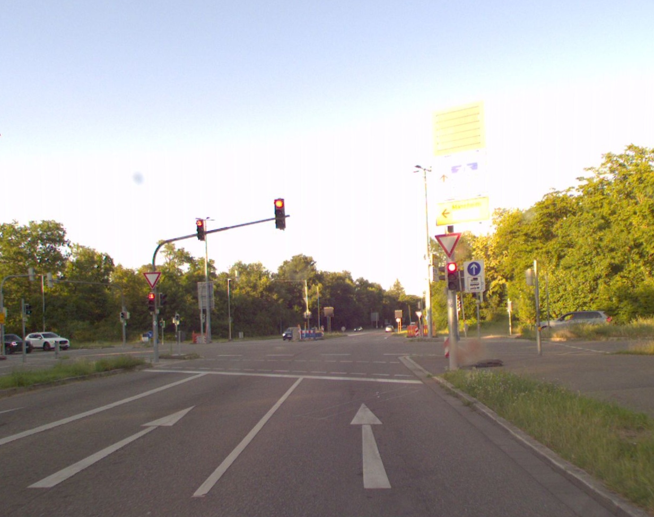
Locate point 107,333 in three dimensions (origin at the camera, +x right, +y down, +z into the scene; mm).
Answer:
(-31084, 10653, 73097)

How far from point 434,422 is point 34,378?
10.8 m

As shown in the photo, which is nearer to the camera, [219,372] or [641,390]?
[641,390]

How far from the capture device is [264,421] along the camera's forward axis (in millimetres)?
7882

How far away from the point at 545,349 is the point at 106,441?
19013 millimetres

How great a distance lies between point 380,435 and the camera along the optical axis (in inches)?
261

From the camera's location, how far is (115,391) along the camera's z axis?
12.0 m

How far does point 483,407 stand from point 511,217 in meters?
70.6

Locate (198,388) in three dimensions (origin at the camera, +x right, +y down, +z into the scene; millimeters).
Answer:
(-3134, 3149, 12374)

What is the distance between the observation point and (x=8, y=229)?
7873 cm

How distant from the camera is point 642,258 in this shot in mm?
51396

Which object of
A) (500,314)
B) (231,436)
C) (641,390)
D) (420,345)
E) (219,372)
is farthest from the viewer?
(500,314)

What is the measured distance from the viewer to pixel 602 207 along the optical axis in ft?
204

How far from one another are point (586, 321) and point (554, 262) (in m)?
27.0

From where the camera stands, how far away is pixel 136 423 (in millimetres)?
7932

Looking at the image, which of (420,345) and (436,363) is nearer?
(436,363)

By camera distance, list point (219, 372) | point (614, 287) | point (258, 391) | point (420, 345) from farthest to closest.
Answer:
point (614, 287)
point (420, 345)
point (219, 372)
point (258, 391)

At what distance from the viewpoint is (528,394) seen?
793 cm

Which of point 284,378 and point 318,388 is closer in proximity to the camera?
point 318,388

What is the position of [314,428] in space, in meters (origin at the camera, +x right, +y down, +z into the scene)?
(-0.18, 2.42, 7.21)

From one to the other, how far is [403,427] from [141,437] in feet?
12.1

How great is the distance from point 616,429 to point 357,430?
10.8ft

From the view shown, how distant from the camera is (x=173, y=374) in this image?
639 inches
